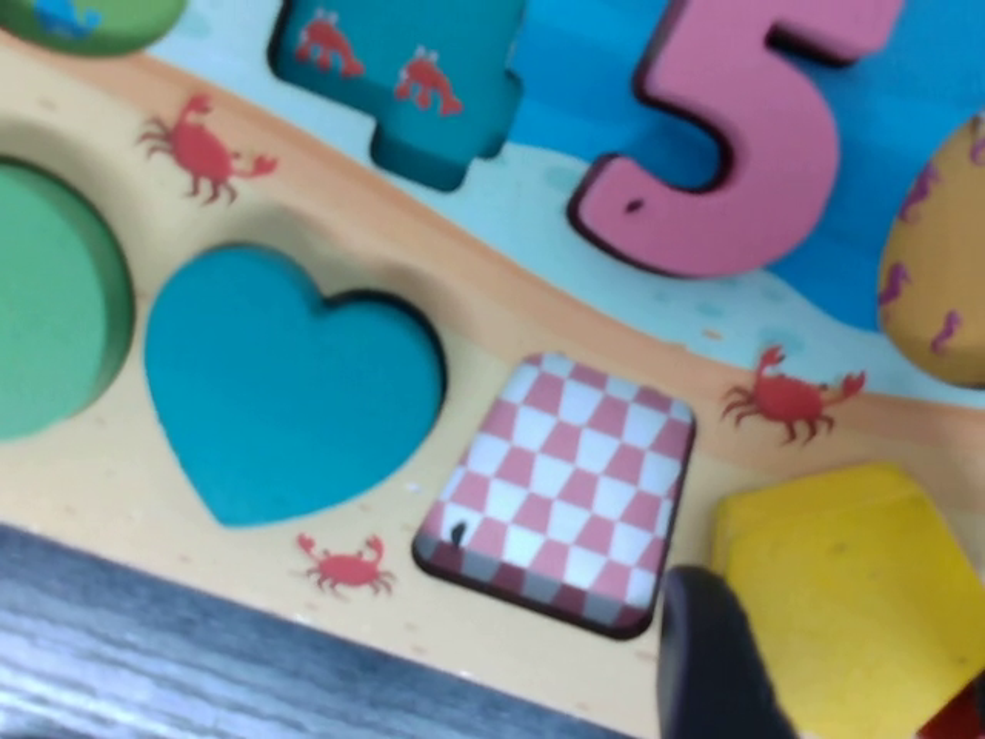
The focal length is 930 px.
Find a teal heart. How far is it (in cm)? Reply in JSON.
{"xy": [285, 376], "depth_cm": 9.0}
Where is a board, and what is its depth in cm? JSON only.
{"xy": [508, 317], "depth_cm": 9.4}
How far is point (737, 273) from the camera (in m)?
0.087
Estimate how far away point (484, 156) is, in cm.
9.3
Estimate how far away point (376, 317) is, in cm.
8.9
